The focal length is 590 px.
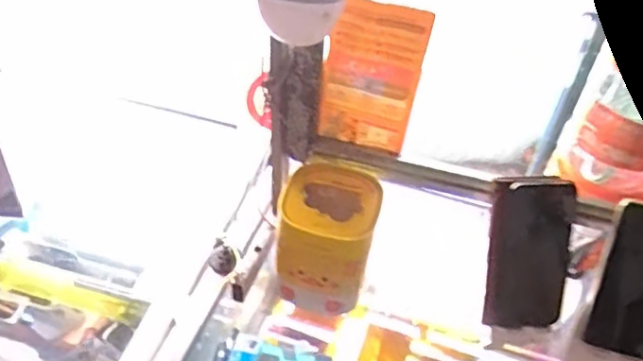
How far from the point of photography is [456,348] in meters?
1.003

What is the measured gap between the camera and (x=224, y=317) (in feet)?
3.174

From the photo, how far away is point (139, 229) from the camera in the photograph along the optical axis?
4.066 ft

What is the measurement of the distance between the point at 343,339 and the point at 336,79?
0.535 metres

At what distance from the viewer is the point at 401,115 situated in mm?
631

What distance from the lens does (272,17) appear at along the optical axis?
0.502 metres

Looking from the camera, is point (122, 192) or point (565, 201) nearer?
point (565, 201)

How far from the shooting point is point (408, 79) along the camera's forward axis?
1.947 ft

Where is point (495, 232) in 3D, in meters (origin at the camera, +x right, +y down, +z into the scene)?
(0.182, 0.055, 0.616)

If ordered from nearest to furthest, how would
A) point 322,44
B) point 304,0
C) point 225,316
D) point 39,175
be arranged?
point 304,0, point 322,44, point 225,316, point 39,175

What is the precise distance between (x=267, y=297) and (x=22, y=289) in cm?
40.2

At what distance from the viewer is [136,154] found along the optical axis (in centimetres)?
118.2

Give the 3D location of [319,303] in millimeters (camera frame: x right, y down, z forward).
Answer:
(-3, 141, 674)

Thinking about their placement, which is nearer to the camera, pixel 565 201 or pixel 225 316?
pixel 565 201

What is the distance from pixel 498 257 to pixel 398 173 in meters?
0.141

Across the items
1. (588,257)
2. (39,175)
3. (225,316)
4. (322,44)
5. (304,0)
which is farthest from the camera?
(39,175)

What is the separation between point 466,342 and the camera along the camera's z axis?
3.391 feet

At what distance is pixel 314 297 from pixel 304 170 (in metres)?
0.144

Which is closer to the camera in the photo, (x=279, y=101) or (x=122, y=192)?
(x=279, y=101)

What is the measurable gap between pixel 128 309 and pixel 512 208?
548 millimetres

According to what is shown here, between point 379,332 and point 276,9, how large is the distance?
67.1cm

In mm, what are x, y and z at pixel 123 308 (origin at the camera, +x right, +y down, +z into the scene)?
(-285, 184, 847)

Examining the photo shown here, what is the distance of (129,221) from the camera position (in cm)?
124.1
